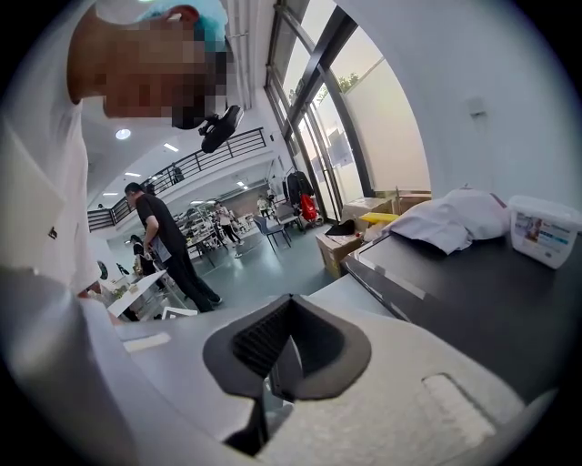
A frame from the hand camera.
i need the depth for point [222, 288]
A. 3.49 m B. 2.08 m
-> B
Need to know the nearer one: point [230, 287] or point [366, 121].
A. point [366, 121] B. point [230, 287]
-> A
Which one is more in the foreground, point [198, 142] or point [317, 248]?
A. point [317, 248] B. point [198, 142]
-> A
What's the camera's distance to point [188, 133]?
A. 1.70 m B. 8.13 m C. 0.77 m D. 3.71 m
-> D
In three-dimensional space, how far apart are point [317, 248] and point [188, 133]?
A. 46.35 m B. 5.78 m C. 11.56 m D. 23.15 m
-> B
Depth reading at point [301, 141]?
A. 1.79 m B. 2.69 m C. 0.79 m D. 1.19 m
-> B
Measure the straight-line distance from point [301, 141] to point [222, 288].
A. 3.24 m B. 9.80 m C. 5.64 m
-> A
